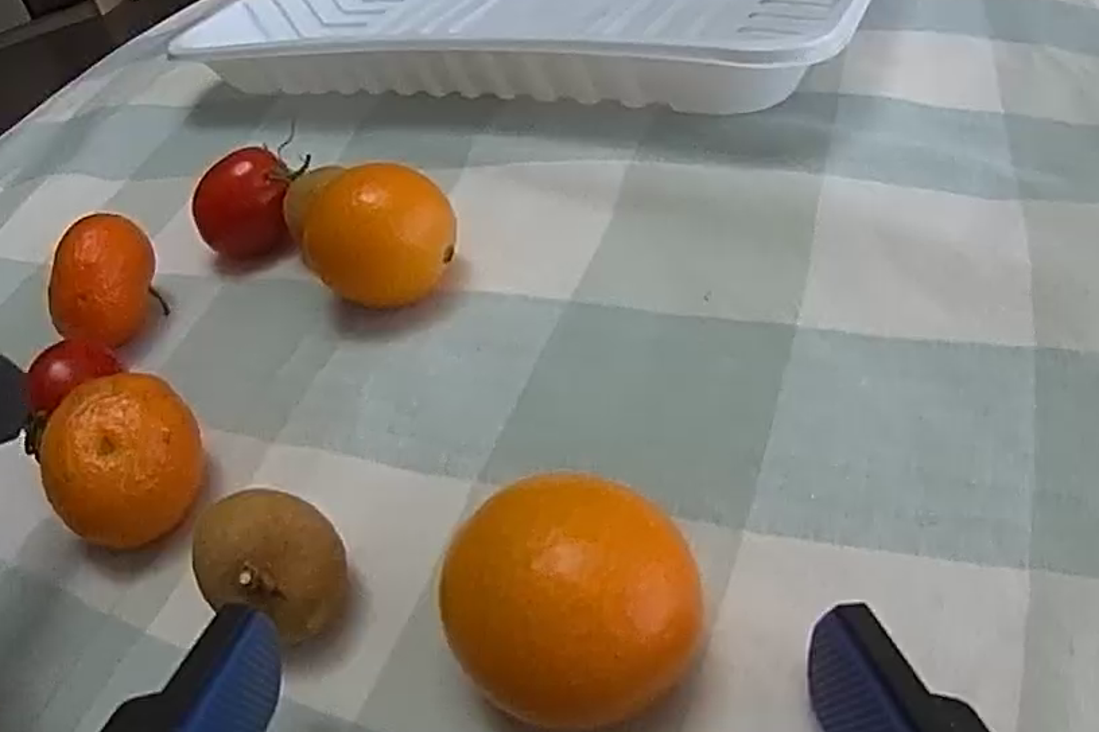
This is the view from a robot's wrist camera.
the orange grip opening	3.6 cm
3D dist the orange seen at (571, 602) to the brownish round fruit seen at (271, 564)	5.6 cm
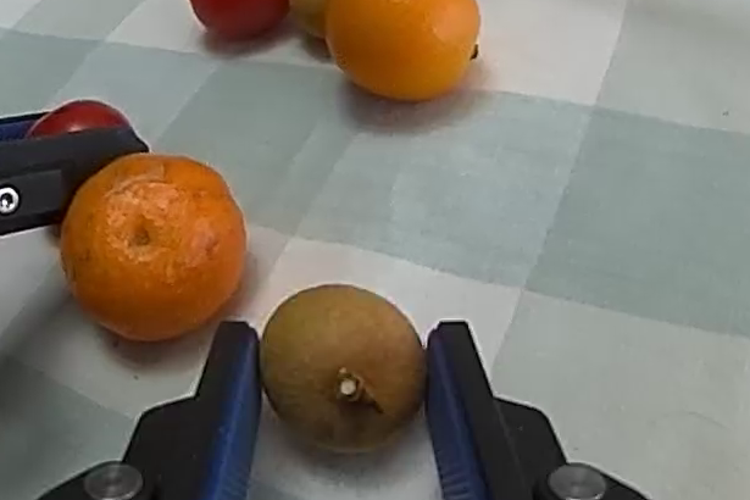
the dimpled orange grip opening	3.7 cm
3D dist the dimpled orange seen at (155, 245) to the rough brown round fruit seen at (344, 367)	5.0 cm
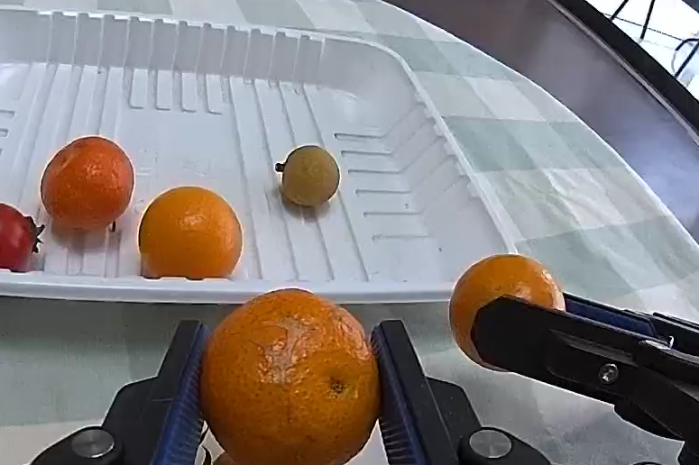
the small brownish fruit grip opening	2.9 cm
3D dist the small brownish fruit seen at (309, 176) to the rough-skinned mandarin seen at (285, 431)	16.6 cm
